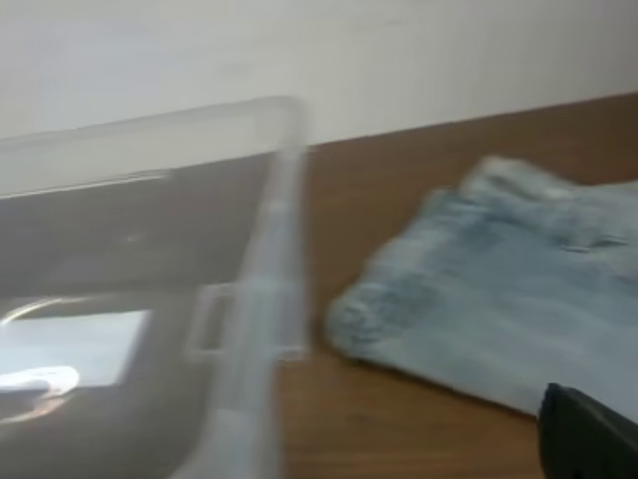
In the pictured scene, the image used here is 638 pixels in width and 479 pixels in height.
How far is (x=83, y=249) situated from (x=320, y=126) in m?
0.300

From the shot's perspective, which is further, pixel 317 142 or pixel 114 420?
pixel 317 142

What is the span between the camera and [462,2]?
555mm

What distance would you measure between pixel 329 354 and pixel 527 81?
1.288 ft

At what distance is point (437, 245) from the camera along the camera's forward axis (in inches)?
13.48

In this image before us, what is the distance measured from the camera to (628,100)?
59.6 cm

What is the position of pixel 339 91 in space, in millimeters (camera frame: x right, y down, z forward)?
(20, -154, 596)

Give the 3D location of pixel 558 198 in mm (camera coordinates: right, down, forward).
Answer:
(149, -27, 387)

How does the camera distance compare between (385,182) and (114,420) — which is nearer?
(114,420)

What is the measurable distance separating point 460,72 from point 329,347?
0.358 meters

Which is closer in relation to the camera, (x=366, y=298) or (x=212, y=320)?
(x=366, y=298)

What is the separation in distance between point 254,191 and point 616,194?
231mm

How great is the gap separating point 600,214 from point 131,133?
0.302 meters

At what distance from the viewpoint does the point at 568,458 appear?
0.308 ft

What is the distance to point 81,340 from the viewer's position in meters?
0.386

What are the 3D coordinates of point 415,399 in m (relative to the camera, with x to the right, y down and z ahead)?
(0.049, 0.084, 0.313)

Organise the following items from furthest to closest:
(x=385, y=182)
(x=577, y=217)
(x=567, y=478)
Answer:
(x=385, y=182) → (x=577, y=217) → (x=567, y=478)

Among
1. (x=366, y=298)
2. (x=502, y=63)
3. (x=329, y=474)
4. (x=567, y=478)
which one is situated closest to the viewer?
(x=567, y=478)

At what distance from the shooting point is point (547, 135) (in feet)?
1.838

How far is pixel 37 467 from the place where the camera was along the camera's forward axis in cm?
29.7

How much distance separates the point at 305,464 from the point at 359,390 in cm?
5.4

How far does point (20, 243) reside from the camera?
0.415 meters

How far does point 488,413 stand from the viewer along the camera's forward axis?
301 mm
